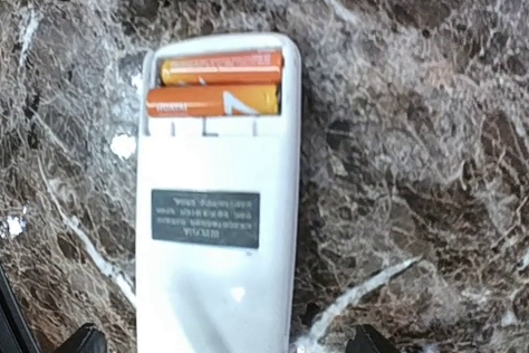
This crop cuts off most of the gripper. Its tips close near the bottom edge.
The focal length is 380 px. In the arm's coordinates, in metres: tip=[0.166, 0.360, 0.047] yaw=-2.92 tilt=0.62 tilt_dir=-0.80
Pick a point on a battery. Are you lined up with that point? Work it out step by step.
Battery: pixel (227, 101)
Spot straight below the gripper: (248, 326)
Gap right in the image ≈ -0.007 m
Gap up in the image ≈ 0.069 m
Image right, in the arm's axes = (cos(yaw), sin(yaw)) = (cos(-2.92), sin(-2.92)) = (-0.976, -0.220)
Image up, in the arm's axes = (-sin(yaw), cos(yaw)) = (0.220, -0.976)
Move = gap right * image right + gap up * image up = -0.007 * (-0.976, -0.220) + 0.069 * (0.220, -0.976) = (0.022, -0.066) m
Goal = tip + move = (0.166, 0.360) + (0.022, -0.066) = (0.188, 0.294) m
Distance to move = sqrt(0.022^2 + (-0.066)^2) = 0.070 m
Lined up (within 0.02 m)? 0.070 >= 0.02, so no
